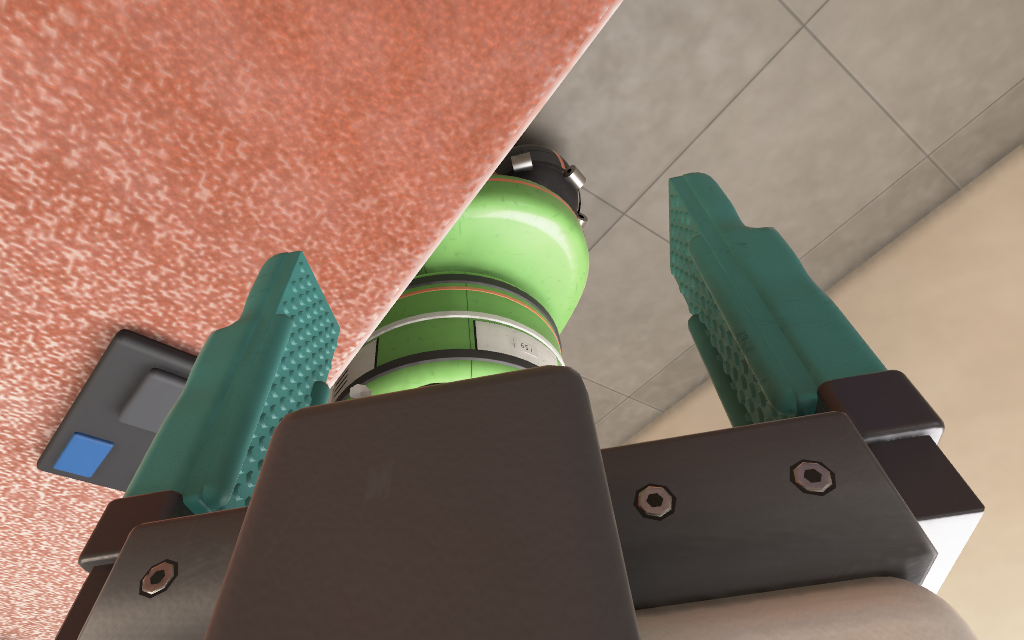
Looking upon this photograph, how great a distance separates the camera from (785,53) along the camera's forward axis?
1.033 metres

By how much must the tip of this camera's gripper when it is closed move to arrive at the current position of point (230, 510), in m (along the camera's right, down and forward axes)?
(-0.032, 0.042, -0.079)

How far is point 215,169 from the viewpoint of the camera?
29.0cm

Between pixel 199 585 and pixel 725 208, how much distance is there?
0.117m

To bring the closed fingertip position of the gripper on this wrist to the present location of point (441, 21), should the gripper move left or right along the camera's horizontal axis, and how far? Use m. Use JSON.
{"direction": "left", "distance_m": 0.025}

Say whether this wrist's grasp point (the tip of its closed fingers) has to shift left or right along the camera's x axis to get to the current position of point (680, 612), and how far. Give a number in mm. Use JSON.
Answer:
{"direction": "right", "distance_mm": 22}

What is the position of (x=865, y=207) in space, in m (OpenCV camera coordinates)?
(0.779, -0.248, 1.290)

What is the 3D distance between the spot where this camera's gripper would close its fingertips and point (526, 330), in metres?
0.742

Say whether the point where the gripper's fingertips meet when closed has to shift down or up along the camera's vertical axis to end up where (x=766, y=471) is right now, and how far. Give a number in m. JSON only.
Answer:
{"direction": "down", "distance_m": 0.034}

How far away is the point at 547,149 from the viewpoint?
103.1 centimetres

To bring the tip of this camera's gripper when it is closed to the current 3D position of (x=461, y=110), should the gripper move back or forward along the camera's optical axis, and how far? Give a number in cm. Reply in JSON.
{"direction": "forward", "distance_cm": 12.5}

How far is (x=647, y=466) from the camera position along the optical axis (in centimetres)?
7.1

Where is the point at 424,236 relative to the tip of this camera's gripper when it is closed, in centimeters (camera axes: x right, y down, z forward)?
(-4.4, -3.1, 17.4)

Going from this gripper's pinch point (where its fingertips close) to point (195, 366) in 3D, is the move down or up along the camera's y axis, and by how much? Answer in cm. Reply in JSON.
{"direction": "down", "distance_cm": 2.6}

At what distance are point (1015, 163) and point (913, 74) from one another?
1.148 ft

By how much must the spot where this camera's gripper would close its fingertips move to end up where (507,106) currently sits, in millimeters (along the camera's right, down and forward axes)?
(3, -87, 126)

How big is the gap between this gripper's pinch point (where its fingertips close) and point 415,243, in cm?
18.5

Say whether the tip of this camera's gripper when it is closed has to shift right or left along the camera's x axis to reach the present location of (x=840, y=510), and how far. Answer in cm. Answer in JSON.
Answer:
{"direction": "right", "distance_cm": 4.1}

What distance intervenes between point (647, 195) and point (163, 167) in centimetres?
104.3

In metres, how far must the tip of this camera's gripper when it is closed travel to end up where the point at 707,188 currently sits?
0.057
